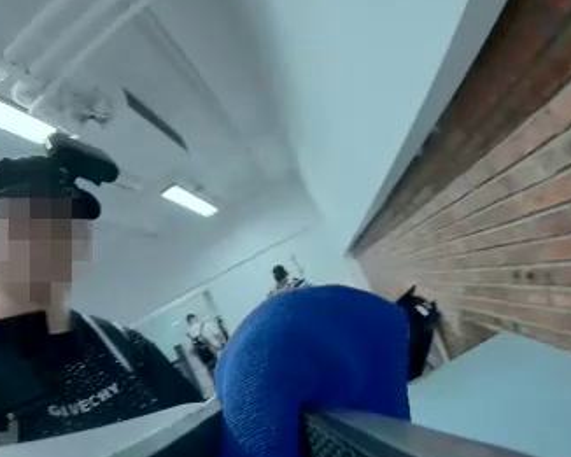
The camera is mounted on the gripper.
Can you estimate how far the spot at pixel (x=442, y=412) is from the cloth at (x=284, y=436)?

778 millimetres.

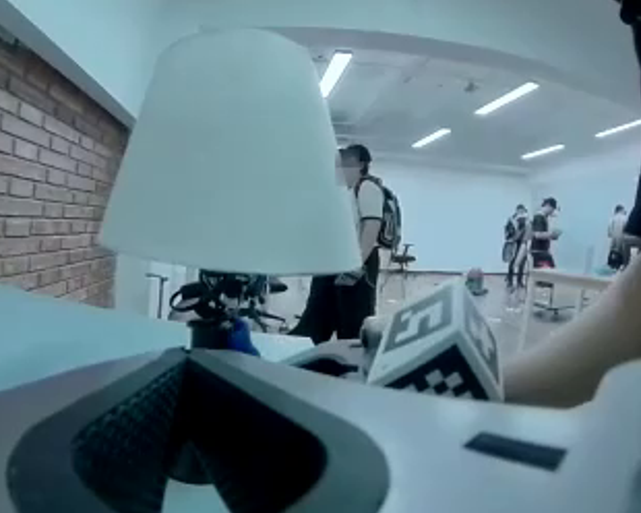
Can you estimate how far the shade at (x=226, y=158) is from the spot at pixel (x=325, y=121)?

93 millimetres.

